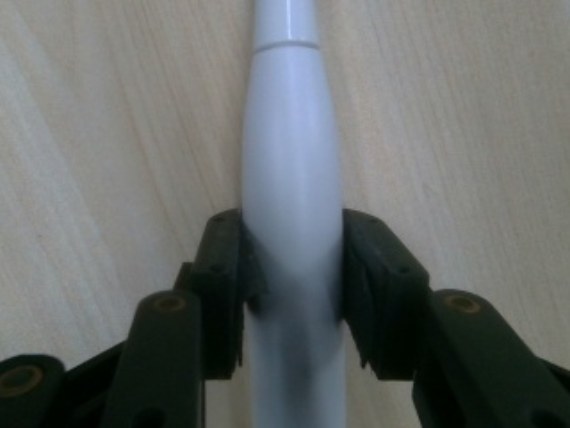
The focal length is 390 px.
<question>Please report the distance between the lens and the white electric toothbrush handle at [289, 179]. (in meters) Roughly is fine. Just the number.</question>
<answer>0.08</answer>
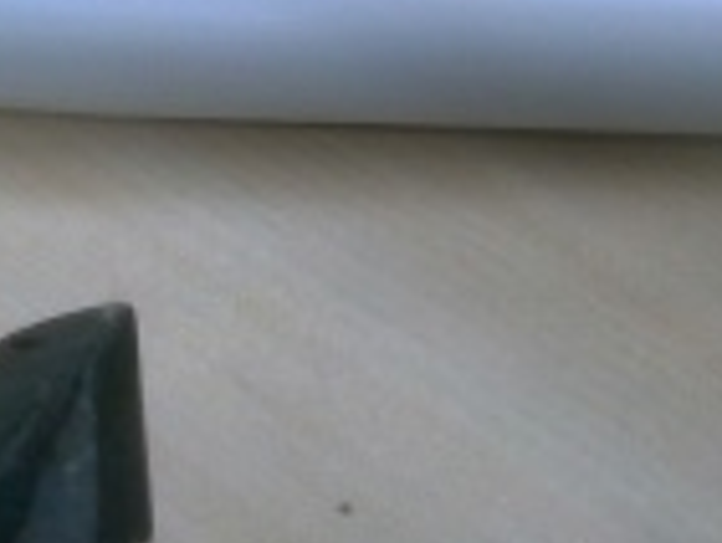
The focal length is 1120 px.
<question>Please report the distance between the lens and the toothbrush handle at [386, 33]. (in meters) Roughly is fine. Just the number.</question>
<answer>0.14</answer>
